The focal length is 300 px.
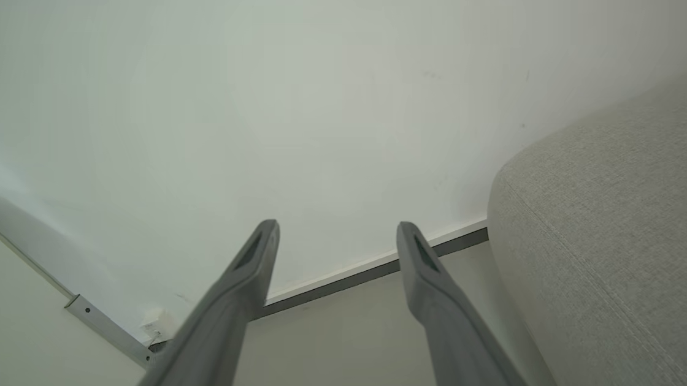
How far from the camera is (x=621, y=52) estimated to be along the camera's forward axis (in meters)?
0.542

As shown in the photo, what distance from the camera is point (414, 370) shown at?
22.45 inches

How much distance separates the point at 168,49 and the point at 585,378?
77.9 centimetres

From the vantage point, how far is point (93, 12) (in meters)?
0.557

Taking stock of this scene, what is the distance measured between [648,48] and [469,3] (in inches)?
13.81

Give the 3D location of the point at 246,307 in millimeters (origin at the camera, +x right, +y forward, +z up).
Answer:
(-27, 79, -32)

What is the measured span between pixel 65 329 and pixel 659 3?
144.3cm

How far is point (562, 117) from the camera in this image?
0.603m

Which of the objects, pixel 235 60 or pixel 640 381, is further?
pixel 235 60

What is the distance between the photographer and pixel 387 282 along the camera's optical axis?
803 mm

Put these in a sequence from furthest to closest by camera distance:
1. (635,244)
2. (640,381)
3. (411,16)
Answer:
(411,16) > (635,244) > (640,381)

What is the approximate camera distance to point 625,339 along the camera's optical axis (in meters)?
0.196

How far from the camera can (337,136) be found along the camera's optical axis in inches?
25.45

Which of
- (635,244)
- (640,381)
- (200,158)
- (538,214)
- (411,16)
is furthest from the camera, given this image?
(200,158)

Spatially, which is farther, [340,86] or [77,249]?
[77,249]

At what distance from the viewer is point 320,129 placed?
64.2cm

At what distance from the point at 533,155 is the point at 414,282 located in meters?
0.382

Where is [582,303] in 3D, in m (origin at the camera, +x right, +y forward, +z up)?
(0.199, 0.238, -0.092)

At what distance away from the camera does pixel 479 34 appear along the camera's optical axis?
1.789 feet

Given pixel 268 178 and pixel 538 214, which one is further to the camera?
pixel 268 178

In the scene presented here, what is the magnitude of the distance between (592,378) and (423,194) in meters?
0.503

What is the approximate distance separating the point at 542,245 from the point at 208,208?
708 mm

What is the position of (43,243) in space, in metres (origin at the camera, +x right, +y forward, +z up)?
(-0.896, 0.838, -0.149)
